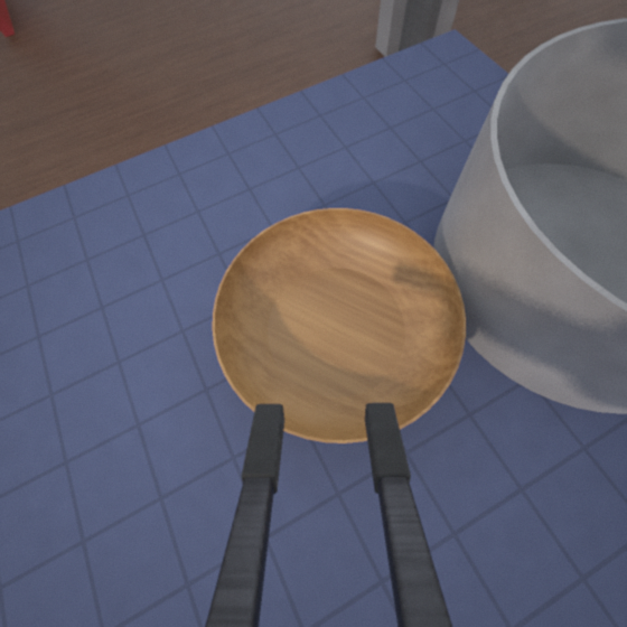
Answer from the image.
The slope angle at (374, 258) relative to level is 37°.
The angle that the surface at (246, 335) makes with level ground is 38°.
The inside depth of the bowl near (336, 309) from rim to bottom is 3 centimetres.
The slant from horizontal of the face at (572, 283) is 90°.
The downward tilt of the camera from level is 67°.
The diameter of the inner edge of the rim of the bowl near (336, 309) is 13 centimetres.
